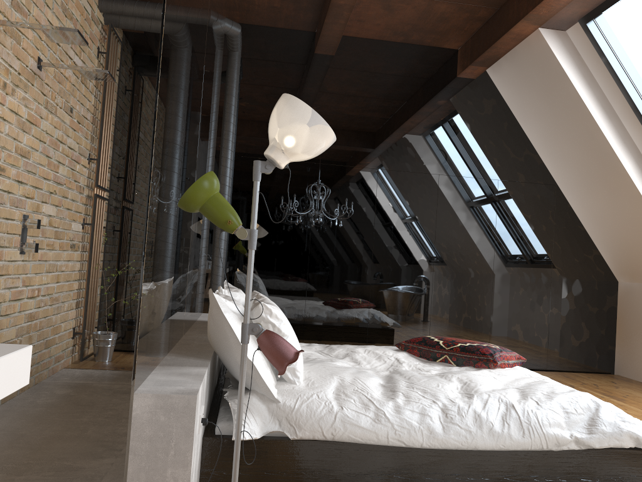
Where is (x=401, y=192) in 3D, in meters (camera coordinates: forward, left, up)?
(5.82, -0.84, 0.50)

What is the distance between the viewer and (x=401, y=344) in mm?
3794

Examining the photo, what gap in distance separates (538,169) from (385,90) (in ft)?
6.17

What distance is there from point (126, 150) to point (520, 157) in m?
4.09

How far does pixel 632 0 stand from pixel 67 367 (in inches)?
207

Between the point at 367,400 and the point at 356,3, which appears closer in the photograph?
the point at 367,400

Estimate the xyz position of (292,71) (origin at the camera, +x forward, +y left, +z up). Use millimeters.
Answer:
(5715, 293, 1737)

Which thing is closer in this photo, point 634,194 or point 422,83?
point 634,194

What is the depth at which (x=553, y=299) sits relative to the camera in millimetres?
5998

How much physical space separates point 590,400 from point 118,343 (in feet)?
13.9

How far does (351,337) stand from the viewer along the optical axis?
5700 mm

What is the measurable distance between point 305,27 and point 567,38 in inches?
97.9

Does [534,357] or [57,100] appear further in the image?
[534,357]

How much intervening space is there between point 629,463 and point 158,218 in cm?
240

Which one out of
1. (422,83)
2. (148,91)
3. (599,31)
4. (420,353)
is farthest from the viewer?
(422,83)

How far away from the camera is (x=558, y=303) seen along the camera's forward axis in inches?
236

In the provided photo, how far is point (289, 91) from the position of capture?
5704mm

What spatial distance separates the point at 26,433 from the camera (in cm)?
285

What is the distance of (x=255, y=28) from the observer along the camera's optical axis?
5.68m

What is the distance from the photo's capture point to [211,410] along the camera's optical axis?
278 centimetres

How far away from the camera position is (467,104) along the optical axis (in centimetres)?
595

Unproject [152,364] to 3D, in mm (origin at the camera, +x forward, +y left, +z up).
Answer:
(2181, 663, -483)

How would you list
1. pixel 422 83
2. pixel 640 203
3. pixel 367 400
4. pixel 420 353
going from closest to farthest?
pixel 367 400
pixel 420 353
pixel 640 203
pixel 422 83
